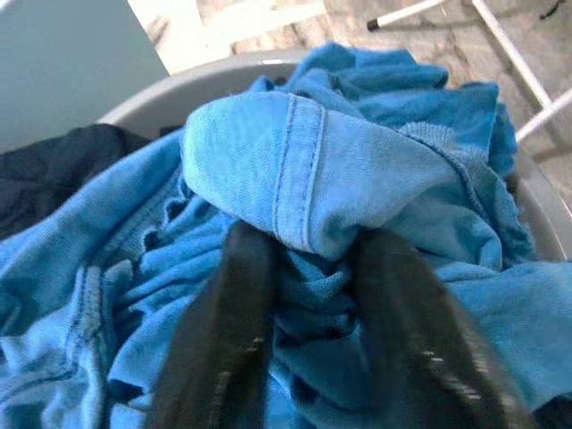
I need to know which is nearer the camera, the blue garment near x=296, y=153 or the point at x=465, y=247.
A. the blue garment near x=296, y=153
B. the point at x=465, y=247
A

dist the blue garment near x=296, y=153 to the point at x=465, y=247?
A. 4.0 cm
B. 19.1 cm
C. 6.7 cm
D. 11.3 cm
C

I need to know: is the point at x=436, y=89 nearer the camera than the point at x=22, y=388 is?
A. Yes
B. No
B

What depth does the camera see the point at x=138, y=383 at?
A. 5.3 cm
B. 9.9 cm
B

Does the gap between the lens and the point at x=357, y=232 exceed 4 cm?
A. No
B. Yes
B

